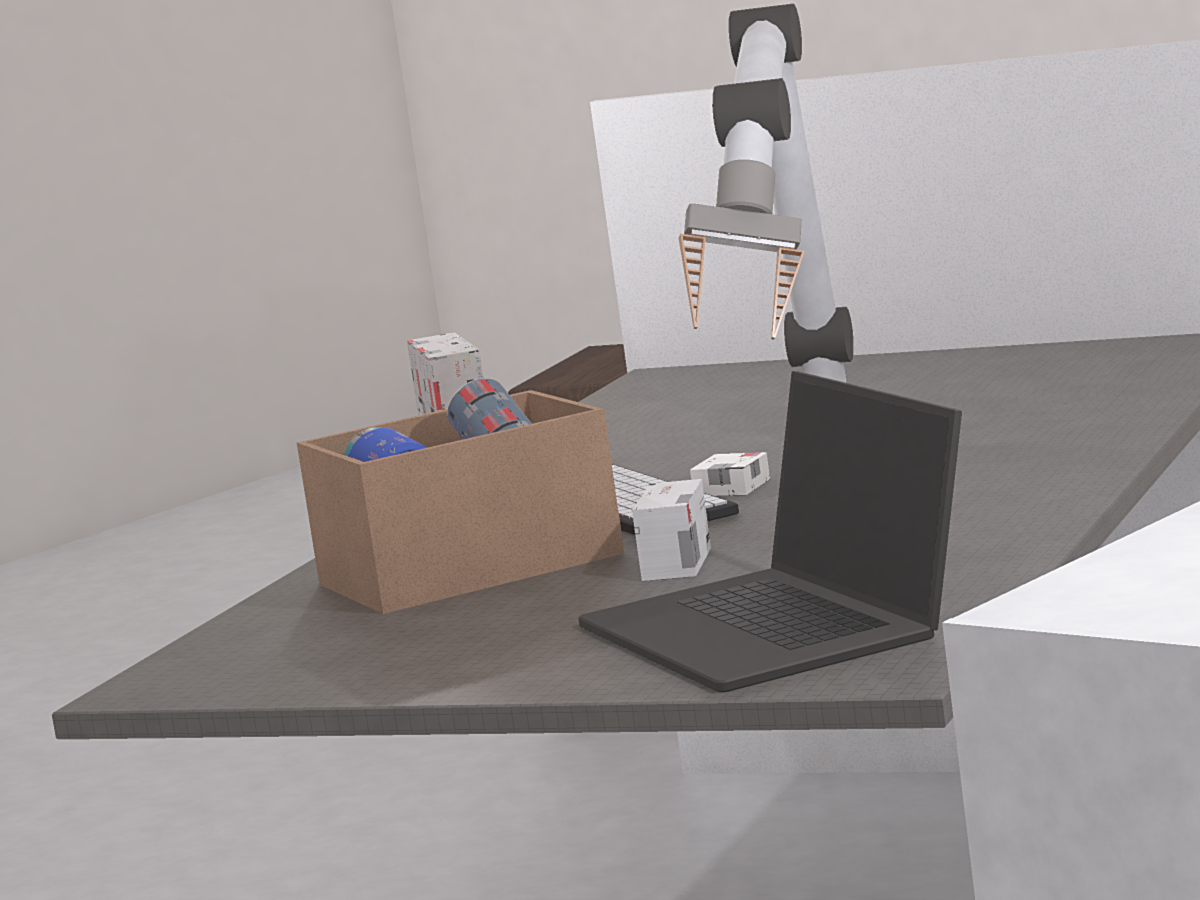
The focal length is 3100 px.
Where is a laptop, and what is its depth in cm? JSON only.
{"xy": [825, 548], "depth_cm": 322.9}
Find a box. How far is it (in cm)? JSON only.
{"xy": [671, 530], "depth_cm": 339.0}
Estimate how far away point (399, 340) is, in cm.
791.1
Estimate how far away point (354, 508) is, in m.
3.439
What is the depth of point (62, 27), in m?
7.098
